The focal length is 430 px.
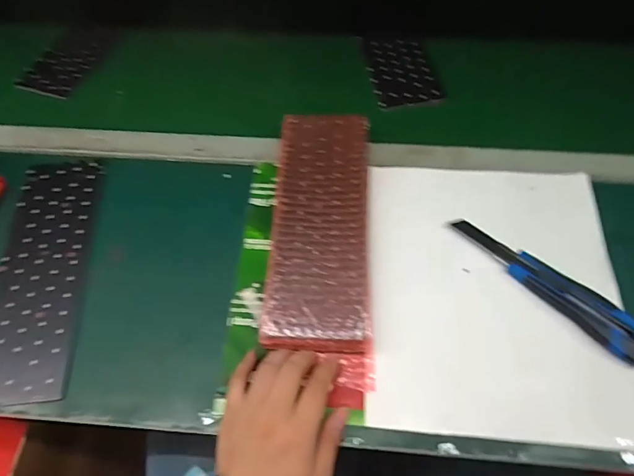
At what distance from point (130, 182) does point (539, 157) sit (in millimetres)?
491

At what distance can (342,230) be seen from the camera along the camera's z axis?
17.54 inches

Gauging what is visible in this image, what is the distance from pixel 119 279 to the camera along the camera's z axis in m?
0.46

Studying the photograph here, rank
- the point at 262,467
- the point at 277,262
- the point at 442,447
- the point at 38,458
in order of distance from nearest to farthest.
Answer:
the point at 262,467 → the point at 442,447 → the point at 277,262 → the point at 38,458

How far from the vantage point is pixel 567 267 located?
18.58 inches

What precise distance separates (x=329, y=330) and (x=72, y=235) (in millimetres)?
309

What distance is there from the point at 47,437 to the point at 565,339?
62.8cm

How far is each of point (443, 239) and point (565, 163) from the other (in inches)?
7.43

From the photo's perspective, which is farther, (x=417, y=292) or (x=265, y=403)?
(x=417, y=292)

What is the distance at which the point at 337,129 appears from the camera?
0.52m

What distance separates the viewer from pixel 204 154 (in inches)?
21.04

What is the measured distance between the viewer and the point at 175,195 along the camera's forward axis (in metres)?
0.51

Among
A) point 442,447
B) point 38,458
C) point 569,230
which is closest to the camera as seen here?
point 442,447

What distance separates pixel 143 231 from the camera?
1.594 ft

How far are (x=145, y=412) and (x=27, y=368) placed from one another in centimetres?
12.2

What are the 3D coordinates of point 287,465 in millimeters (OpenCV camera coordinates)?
(-23, 176, 331)

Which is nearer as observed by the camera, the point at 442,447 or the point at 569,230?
the point at 442,447

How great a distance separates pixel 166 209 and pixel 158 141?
0.348 feet

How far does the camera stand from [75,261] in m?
0.46

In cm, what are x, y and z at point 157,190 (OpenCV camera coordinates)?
(-18.7, -5.6, 50.2)

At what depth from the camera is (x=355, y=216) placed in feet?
1.49

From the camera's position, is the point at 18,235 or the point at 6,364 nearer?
the point at 6,364

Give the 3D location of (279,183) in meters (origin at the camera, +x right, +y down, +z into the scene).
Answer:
(-0.042, -0.061, 0.483)
